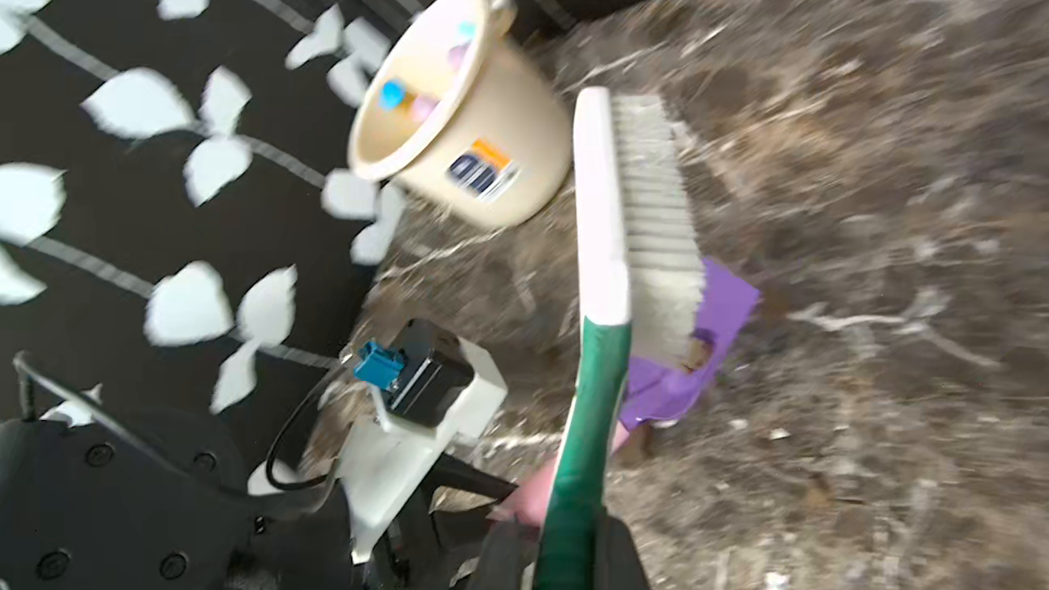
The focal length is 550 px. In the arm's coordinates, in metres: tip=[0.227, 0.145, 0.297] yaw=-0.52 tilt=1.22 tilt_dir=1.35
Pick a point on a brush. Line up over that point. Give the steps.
Brush: pixel (601, 237)
Spot straight below the gripper: (553, 543)
Offset right in the image ≈ 0.010 m
Offset up in the image ≈ 0.060 m
Image right, in the arm's axes = (cos(yaw), sin(yaw)) = (cos(-0.52), sin(-0.52)) = (0.868, -0.497)
Image up, in the arm's axes = (-sin(yaw), cos(yaw)) = (0.497, 0.868)
Move = offset right × image right + offset up × image up = 0.010 × (0.868, -0.497) + 0.060 × (0.497, 0.868) = (0.038, 0.047) m
Target = tip + move = (0.227, 0.145) + (0.038, 0.047) = (0.265, 0.192) m
Distance to move = √(0.038² + 0.047²) = 0.060 m
Lined up already (within 0.02 m)? 0.060 ≥ 0.02, so no
